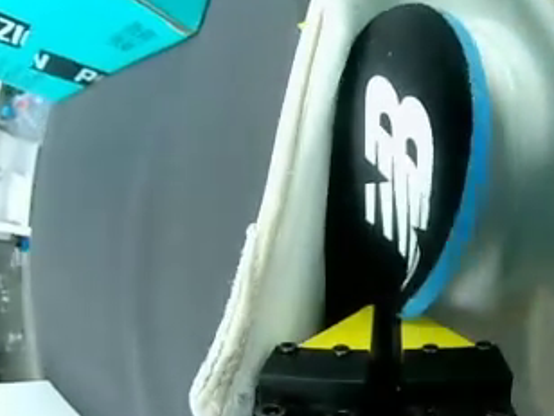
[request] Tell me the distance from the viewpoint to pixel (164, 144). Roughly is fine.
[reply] 26 centimetres.
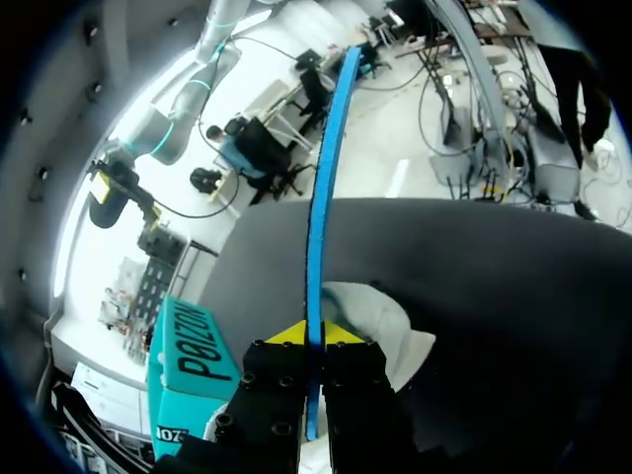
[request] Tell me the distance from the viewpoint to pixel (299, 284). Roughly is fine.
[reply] 34 centimetres.
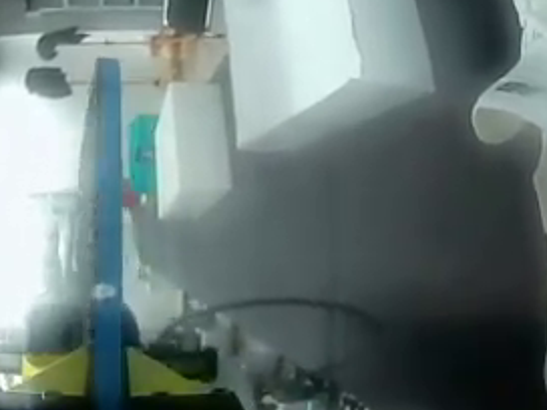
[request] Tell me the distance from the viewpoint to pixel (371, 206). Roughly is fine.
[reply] 54 centimetres.
